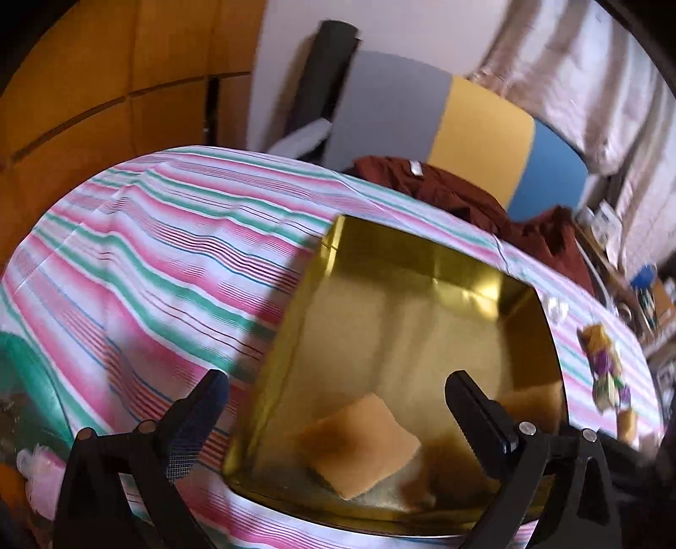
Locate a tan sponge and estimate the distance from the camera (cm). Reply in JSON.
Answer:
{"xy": [363, 448], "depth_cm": 13.6}

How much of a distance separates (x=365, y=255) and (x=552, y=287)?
0.41 m

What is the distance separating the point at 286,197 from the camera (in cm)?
36.5

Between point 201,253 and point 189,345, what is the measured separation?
0.376 feet

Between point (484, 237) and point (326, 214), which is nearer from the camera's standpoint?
point (326, 214)

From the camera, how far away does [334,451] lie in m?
0.13

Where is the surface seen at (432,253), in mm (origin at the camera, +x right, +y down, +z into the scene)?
(111, -48, 283)

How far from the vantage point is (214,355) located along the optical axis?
19.4 cm

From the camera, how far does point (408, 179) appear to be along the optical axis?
77.4 centimetres

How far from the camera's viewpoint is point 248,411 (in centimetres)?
13.5

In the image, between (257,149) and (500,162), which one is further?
(257,149)

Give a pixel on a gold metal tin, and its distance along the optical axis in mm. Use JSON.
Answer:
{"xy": [296, 351], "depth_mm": 213}

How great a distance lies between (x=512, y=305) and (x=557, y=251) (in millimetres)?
693

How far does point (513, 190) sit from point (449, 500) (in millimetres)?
1048

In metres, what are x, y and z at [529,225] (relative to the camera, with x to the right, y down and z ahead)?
(0.664, -0.240, 0.687)

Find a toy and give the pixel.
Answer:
(609,372)

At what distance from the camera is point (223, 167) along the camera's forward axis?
40.5cm

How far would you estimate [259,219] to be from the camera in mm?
319

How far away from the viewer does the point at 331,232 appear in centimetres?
26.6

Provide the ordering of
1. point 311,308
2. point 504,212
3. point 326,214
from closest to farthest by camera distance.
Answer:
point 311,308 → point 326,214 → point 504,212
